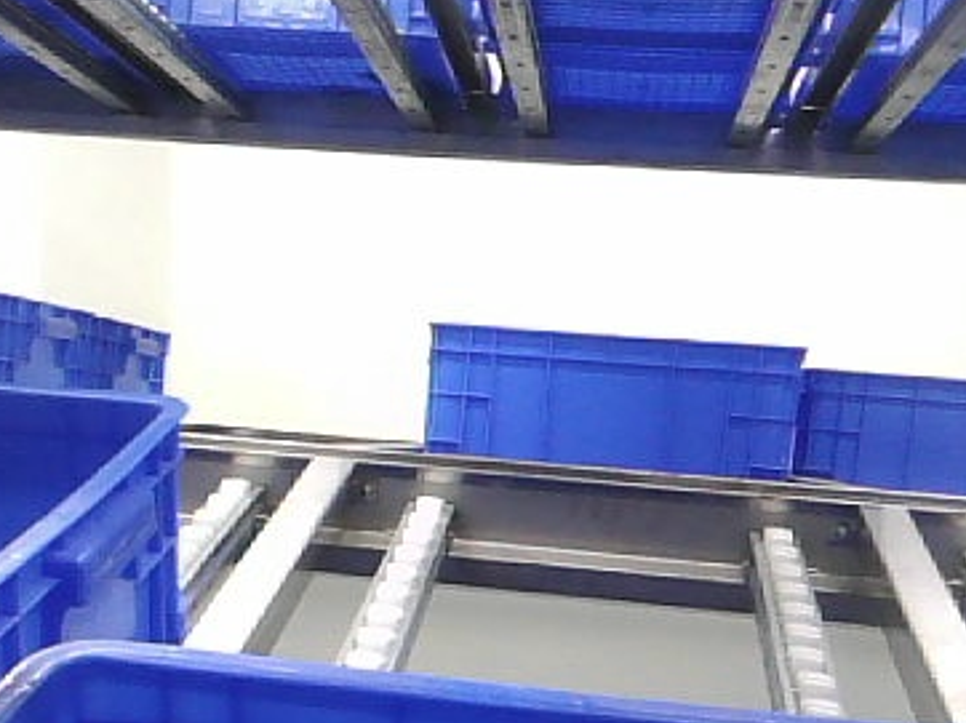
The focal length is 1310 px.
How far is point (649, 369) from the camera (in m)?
1.494
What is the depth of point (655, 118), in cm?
203.7
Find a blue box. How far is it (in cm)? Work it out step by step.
Position in the image: (535, 396)
Endpoints: (431, 389), (793, 413)
Apparent span = √((793 − 431)² + (413 − 389)²) = 363 px
Actual span ≈ 41.1 cm
Depth = focal length × actual span ÷ apparent span = 1310 × 41.1 ÷ 363 = 148.3 cm
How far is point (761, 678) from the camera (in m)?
0.997
